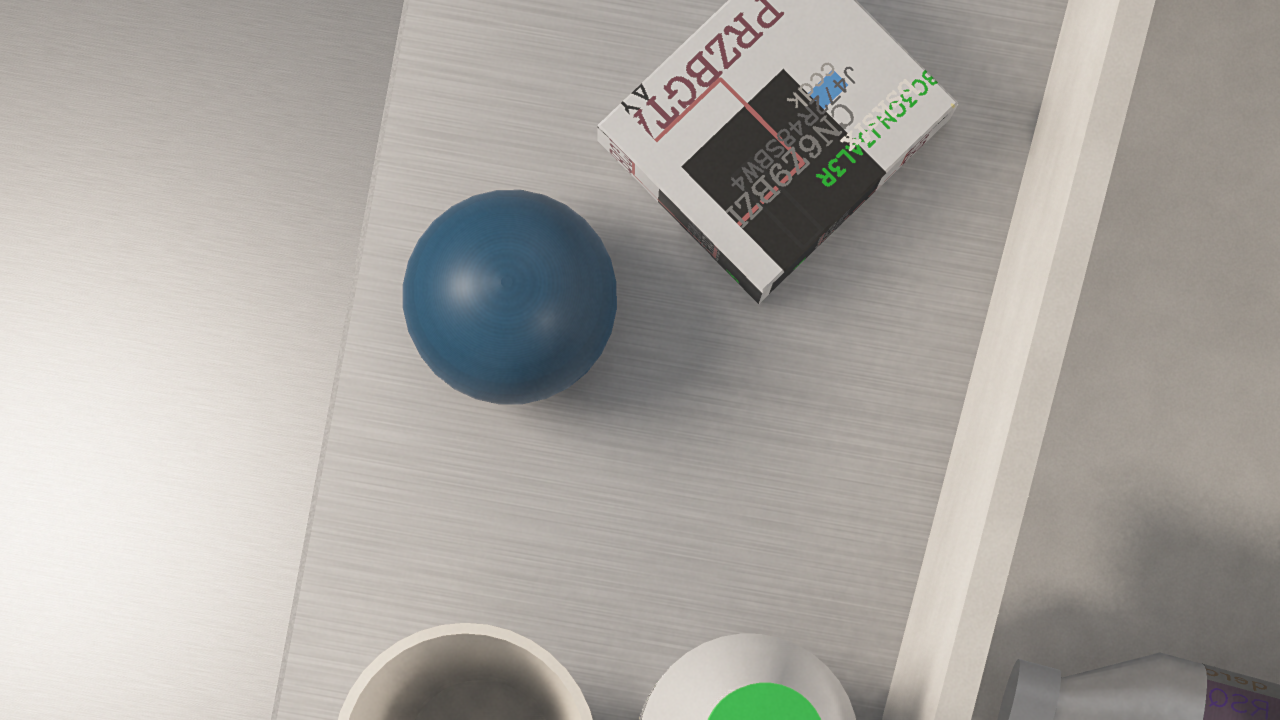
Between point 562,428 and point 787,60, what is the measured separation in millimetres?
137

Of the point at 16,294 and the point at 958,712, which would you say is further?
the point at 16,294

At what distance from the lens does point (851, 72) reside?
101.8cm

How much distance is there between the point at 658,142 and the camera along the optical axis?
3.328ft

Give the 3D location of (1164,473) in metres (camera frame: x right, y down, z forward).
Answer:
(0.167, 0.036, 1.029)

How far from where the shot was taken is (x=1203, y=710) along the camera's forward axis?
3.173 feet

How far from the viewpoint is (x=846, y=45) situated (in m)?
1.02

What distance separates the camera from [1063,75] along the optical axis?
0.99 m

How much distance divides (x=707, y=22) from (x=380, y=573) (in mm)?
203

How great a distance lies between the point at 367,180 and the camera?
5.727 feet

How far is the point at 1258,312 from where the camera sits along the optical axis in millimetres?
1035

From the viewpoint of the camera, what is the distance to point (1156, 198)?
103.9cm

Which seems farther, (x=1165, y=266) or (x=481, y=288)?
(x=1165, y=266)

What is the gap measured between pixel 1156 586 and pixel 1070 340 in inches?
3.26

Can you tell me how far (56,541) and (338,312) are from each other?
193 mm

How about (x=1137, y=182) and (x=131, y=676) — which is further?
(x=131, y=676)

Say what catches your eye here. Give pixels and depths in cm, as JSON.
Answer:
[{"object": "box", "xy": [775, 129], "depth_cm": 101.5}]

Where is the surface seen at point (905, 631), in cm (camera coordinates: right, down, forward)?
(8.4, 8.6, 102.2)
